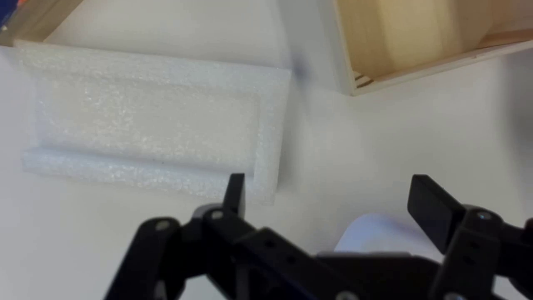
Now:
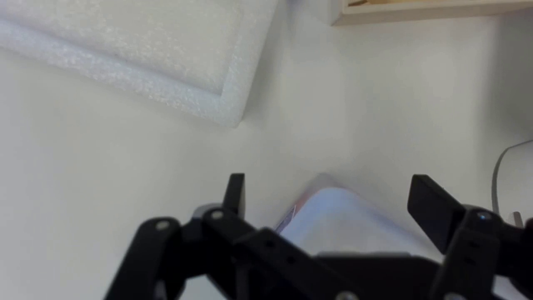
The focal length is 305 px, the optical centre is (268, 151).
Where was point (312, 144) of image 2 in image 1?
[347, 202]
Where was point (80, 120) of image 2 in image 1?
[129, 219]
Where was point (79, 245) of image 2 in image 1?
out of view
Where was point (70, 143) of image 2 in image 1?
[124, 241]
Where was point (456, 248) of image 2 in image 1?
on the gripper
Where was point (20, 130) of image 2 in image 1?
[79, 238]
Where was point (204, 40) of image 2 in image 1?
[229, 131]
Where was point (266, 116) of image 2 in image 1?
[297, 184]
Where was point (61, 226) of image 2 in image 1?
out of view
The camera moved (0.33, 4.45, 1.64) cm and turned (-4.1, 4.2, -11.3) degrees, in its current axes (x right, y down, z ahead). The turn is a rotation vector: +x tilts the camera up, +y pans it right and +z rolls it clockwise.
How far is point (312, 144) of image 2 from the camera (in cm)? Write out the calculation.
In image 1: (347, 202)
Lens distortion: small
With the camera's turn undone = (347, 202) rotated by (4.1, -4.2, 11.3) degrees = (314, 191)
Disparity in y = 191 - 144 = 47 px
Pixels from centre = 191 - 151 = 40 px
Depth = (focal length · move down - pixels from centre · move ahead) / disparity = (305 · 4.45 - 40 · 1.64) / 47 = (1357.25 - 65.6) / 47 = 1291.65 / 47 = 27.5 cm
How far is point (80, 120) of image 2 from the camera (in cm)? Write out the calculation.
In image 1: (129, 219)
Lens distortion: small
With the camera's turn undone = (129, 219) rotated by (4.1, -4.2, 11.3) degrees = (94, 167)
Disparity in y = 167 - 120 = 47 px
Pixels from centre = 167 - 151 = 16 px
Depth = (focal length · move down - pixels from centre · move ahead) / disparity = (305 · 4.45 - 16 · 1.64) / 47 = (1357.25 - 26.24) / 47 = 1331.01 / 47 = 28.3 cm
